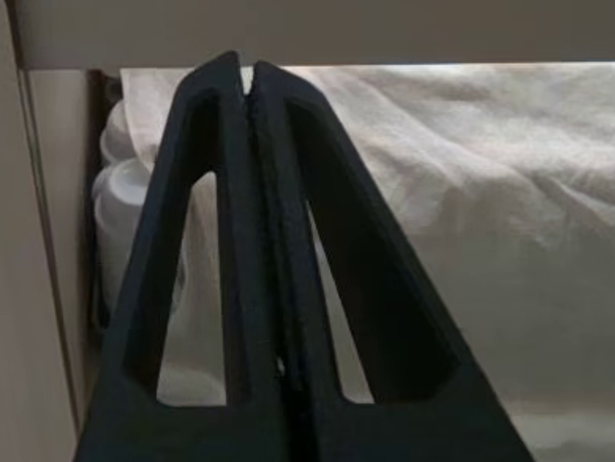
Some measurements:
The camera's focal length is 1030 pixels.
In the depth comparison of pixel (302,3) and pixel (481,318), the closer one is pixel (302,3).
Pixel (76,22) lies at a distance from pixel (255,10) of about 9.2 centimetres.
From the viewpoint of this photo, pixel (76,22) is 51.0 centimetres away.
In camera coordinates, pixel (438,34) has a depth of 53.5 centimetres.
